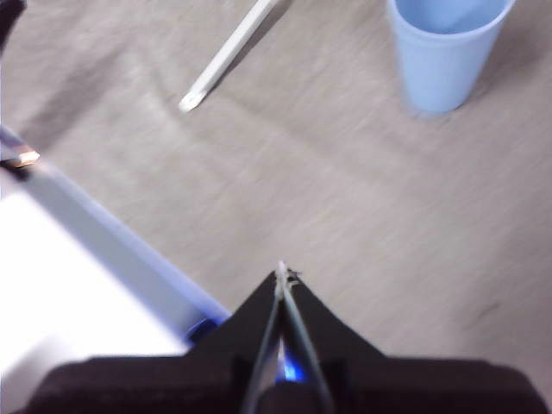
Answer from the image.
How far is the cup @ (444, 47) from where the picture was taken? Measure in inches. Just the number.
10.6
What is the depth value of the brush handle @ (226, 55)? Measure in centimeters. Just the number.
45.6
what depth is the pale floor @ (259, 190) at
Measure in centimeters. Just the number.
38.4
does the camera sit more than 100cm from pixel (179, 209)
no
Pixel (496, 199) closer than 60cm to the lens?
yes
